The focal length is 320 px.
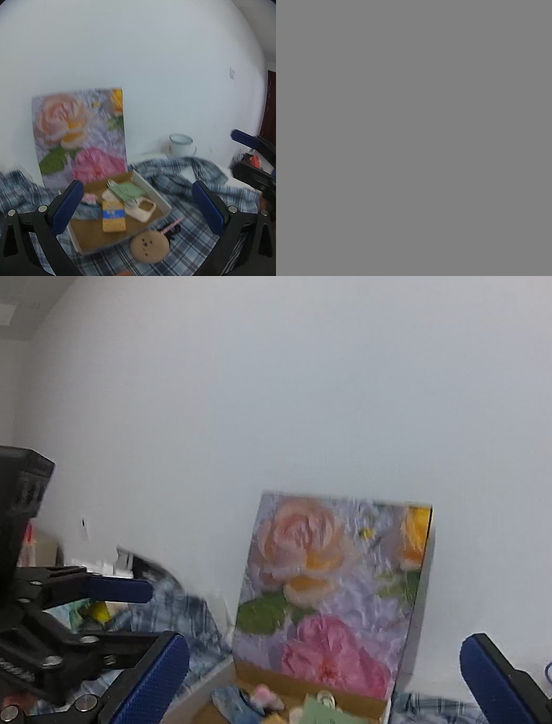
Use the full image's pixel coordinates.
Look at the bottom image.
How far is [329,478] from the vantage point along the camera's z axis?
52.5cm

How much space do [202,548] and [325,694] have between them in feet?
1.374

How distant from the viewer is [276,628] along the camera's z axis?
47.6cm

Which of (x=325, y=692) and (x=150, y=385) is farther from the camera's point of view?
(x=150, y=385)

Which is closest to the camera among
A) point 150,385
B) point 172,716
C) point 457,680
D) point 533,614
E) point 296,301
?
point 172,716

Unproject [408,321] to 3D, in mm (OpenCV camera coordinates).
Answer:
(206, -307, 452)

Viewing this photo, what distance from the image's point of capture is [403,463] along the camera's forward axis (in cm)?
46.2

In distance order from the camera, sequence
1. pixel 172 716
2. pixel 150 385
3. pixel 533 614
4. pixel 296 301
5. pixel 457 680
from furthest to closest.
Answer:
pixel 150 385 > pixel 296 301 > pixel 457 680 > pixel 533 614 > pixel 172 716

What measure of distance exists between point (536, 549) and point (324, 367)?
1.484 ft

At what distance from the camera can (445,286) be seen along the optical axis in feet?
1.349

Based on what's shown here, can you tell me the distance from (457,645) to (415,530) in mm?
207

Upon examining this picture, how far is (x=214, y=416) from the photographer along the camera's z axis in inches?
26.12

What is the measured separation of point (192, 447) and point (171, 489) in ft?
0.377

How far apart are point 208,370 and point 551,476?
68.3 centimetres

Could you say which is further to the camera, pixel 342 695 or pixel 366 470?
pixel 366 470

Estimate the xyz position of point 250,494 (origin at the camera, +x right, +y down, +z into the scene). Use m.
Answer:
(-0.049, -0.011, 0.610)

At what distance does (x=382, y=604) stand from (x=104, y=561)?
34.84 inches

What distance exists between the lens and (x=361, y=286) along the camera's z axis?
1.605ft

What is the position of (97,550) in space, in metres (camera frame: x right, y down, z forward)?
(-0.607, 0.149, 0.962)

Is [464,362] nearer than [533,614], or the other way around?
[533,614]

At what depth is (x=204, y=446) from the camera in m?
0.676

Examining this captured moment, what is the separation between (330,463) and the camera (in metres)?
0.525

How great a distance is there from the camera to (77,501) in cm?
105.2
